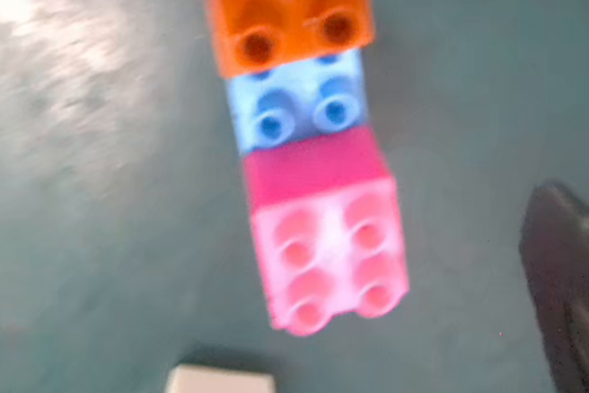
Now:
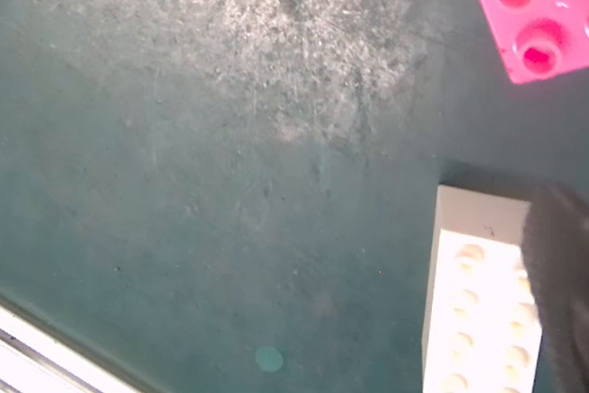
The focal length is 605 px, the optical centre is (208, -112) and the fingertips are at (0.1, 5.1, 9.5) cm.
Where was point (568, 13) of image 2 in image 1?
[341, 270]
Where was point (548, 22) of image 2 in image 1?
[321, 274]
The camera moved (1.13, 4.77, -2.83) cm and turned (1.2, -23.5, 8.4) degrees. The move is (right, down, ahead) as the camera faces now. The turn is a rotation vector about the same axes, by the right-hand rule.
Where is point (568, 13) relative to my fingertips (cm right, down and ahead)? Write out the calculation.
Match in image 1: (341, 270)
Lens distortion: small
Without the rotation = (341, 270) rotated by (-1.2, 23.5, -8.4) degrees = (727, 330)
Parallax in y = 330 - 13 = 317 px
Pixels from centre = 330 - (-112) = 442 px
Depth = (focal length * move down - pixels from centre * move ahead) / parallax = (605 * 4.77 - 442 * (-2.83)) / 317 = (2885.85 - (-1250.86)) / 317 = 4136.71 / 317 = 13.0 cm
Right of the camera: about 7.7 cm
Down from the camera: about 2.5 cm
Offset = (right, down, depth) - fingertips = (7.7, 2.5, 13.0) - (0.1, 5.1, 9.5) = (7.6, -2.6, 3.5) cm
Is that point where the fingertips would close? no
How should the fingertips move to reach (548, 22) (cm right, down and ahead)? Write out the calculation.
Match in image 1: (321, 274)
Lens distortion: small
Without the rotation = (321, 274) rotated by (-1.2, 23.5, -8.4) degrees = (697, 331)
Parallax in y = 331 - 22 = 309 px
Pixels from centre = 331 - (-112) = 443 px
Depth = (focal length * move down - pixels from centre * move ahead) / parallax = (605 * 4.77 - 443 * (-2.83)) / 309 = (2885.85 - (-1253.69)) / 309 = 4139.54 / 309 = 13.4 cm
Right of the camera: about 7.5 cm
Down from the camera: about 2.8 cm
Offset = (right, down, depth) - fingertips = (7.5, 2.8, 13.4) - (0.1, 5.1, 9.5) = (7.4, -2.3, 3.9) cm
Is that point where the fingertips would close? no
